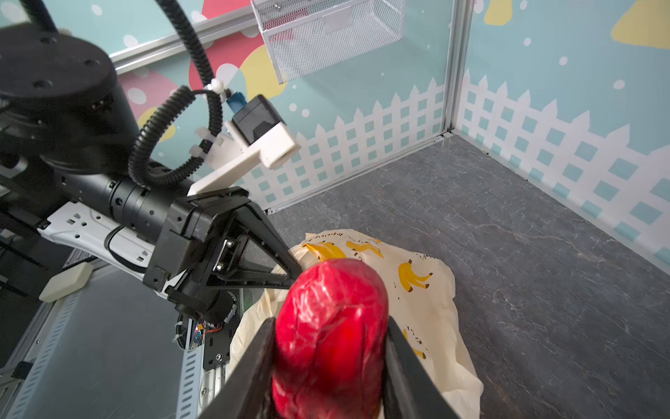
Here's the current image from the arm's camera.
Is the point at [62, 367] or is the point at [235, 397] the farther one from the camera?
The point at [62, 367].
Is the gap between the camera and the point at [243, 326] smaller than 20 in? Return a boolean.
True
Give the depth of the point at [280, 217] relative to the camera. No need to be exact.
26 in.
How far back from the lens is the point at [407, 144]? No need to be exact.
32 in.
